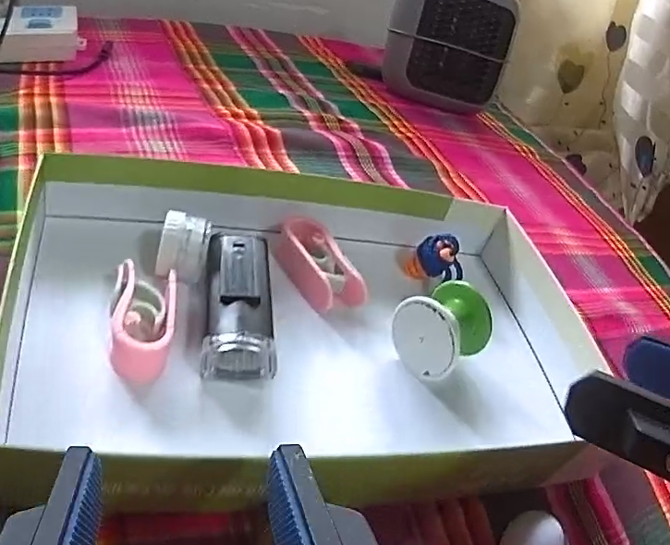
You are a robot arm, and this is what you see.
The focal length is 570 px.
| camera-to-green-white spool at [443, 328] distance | 22.1 centimeters. |
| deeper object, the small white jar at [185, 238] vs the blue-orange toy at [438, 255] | The blue-orange toy. |
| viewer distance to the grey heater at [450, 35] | 46.7 centimeters. |
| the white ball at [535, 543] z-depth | 17.2 centimeters. |
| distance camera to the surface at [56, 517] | 8.1 centimeters. |
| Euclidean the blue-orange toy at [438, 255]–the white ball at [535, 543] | 14.3 centimeters. |
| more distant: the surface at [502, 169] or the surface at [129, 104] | The surface at [502, 169]. |
